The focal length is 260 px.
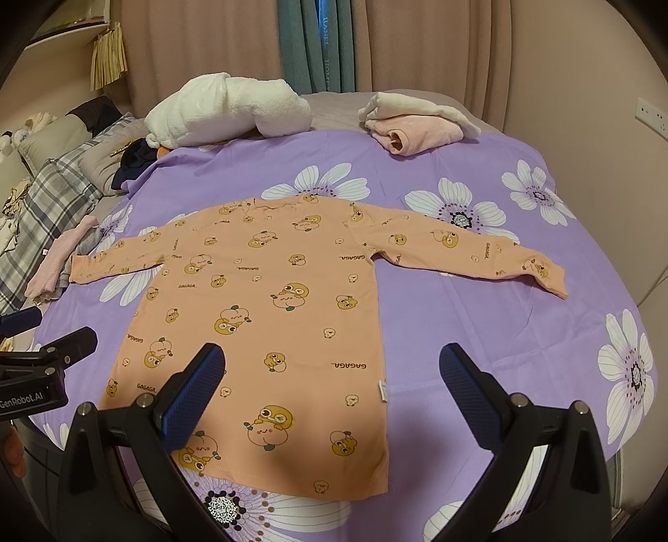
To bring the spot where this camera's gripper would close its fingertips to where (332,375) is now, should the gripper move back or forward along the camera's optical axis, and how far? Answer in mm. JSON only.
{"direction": "forward", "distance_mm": 120}

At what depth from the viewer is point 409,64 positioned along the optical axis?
3.082 feet

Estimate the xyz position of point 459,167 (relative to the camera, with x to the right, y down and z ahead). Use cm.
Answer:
(29.5, -25.0, 51.8)

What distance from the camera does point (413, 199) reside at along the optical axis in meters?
0.464

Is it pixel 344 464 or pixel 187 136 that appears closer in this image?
pixel 344 464

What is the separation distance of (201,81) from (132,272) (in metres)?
0.521

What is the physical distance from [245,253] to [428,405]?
1.096ft

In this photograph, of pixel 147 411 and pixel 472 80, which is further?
pixel 472 80

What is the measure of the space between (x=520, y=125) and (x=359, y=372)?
59.51 inches

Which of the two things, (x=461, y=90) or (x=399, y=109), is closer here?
(x=399, y=109)

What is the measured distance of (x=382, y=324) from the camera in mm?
290

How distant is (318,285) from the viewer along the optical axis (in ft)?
1.091

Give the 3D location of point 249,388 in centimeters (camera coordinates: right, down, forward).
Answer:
(-8.9, 12.1, 23.8)

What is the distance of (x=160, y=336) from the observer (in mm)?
280

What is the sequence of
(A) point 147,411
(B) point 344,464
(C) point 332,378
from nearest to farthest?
(A) point 147,411
(B) point 344,464
(C) point 332,378

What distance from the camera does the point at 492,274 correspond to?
324mm

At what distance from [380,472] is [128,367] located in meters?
0.328

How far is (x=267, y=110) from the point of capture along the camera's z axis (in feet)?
1.602

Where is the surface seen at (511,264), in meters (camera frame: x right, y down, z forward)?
(0.271, -0.012, 0.327)

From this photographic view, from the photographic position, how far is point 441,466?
172 millimetres

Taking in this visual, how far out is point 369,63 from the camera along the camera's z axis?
0.950m

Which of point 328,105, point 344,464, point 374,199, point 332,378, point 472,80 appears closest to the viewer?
point 344,464

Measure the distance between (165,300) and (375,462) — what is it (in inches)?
13.70

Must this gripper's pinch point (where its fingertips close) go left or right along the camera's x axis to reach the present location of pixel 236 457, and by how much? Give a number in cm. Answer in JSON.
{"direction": "left", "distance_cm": 9.5}

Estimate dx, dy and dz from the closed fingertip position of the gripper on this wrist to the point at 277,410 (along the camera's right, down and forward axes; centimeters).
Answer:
(-5.8, 9.9, 9.3)

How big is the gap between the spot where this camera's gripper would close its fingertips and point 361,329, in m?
0.159
